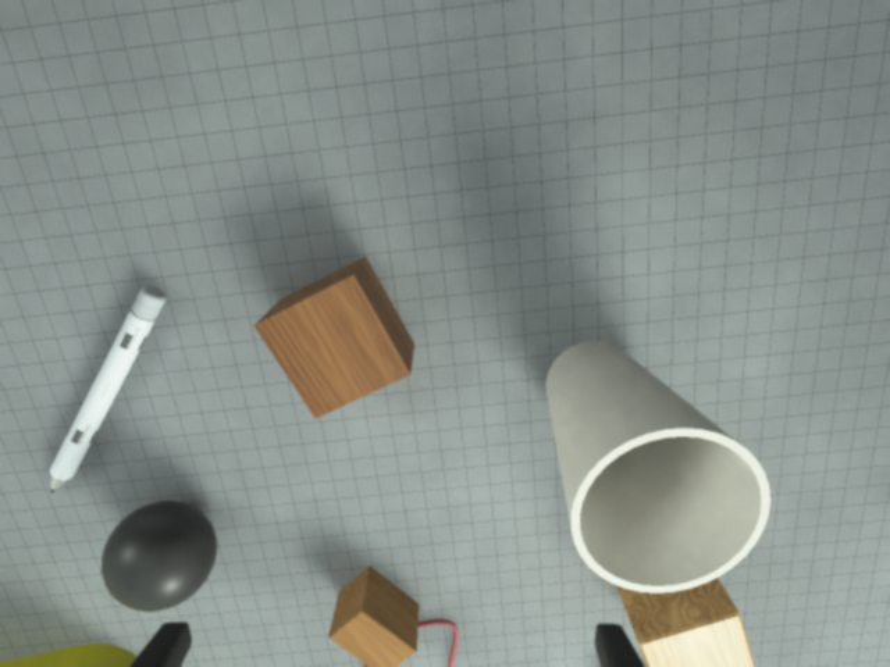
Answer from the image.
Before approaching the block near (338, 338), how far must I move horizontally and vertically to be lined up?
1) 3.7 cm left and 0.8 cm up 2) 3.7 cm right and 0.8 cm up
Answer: 1)
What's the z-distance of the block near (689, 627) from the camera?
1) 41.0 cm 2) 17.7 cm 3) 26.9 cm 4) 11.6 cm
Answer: 3)
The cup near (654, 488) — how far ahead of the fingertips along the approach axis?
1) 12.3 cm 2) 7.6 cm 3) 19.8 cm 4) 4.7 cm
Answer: 1)
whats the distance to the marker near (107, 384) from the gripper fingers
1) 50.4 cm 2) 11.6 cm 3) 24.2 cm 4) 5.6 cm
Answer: 3)
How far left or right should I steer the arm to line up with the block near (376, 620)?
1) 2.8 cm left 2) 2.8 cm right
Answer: 1)
